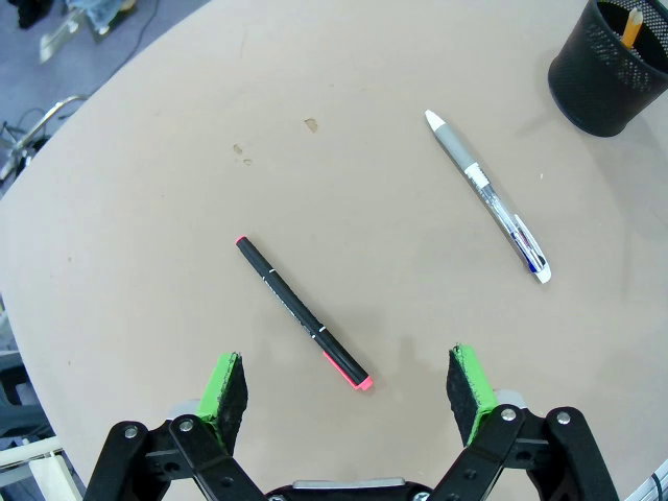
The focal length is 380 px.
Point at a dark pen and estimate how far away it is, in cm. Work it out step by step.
Pixel: (300, 312)
Edge pixels: (236, 240), (367, 388)
Span in pixels = √((367 − 236)² + (388 − 240)²) = 198 px
True span ≈ 13.3 cm
Distance = focal length × true span ÷ span in pixels = 380 × 13.3 ÷ 198 = 25.5 cm
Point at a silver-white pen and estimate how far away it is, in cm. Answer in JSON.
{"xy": [488, 198], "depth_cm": 23.4}
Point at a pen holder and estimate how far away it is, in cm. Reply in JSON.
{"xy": [606, 72], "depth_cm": 17.0}
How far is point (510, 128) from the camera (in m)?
0.243
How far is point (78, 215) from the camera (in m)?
0.291
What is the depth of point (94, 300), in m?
0.279
